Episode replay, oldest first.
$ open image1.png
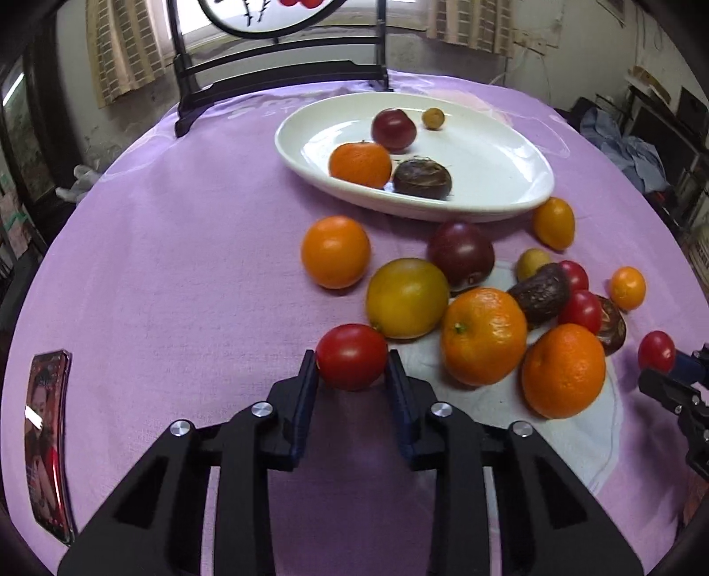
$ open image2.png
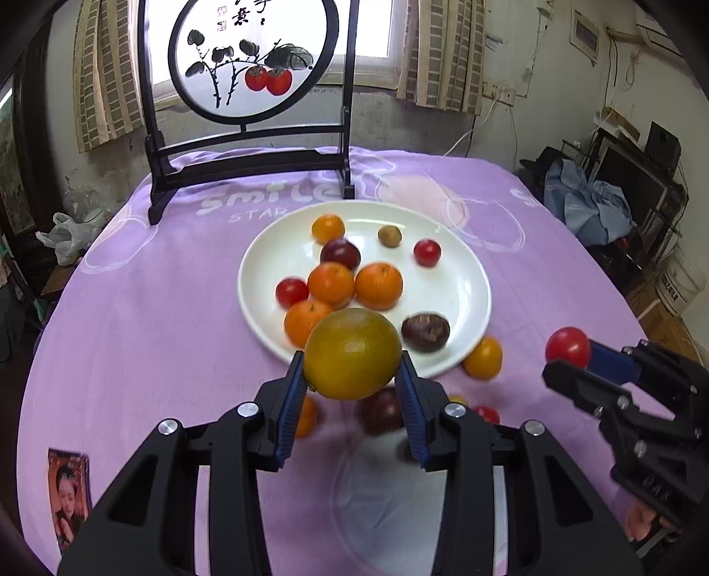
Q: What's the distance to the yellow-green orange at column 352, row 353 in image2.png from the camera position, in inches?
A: About 3.9 inches.
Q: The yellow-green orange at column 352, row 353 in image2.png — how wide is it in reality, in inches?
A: About 1.6 inches.
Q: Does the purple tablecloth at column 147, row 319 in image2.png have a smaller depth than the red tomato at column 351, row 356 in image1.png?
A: No.
